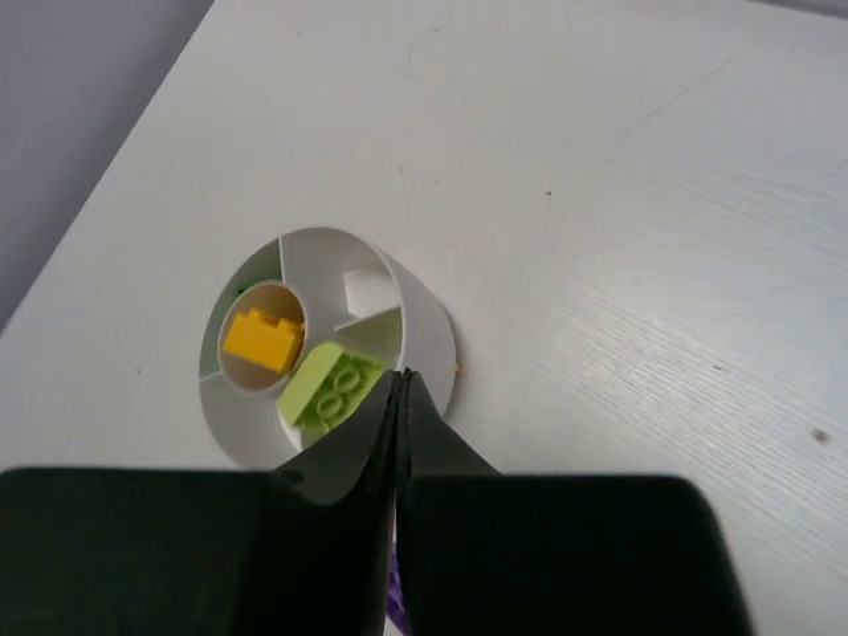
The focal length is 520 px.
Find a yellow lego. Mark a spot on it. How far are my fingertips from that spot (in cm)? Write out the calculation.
Where the fingertips would meet: pixel (402, 383), depth ~ 14.9 cm
Yellow lego: pixel (263, 338), depth ~ 25.0 cm
Ahead = object depth - fingertip depth = 25.0 - 14.9 = 10.1 cm
Right of the fingertips ~ -7.2 cm
Down from the fingertips ~ -1.1 cm
Total distance = sqrt(ahead**2 + right**2 + down**2) = sqrt(10.1**2 + (-7.2)**2 + (-1.1)**2) = 12.5 cm
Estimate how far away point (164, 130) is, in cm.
57.8
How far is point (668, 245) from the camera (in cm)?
30.9
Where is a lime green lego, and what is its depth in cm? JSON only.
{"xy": [337, 376], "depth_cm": 24.8}
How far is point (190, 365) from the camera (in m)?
0.468
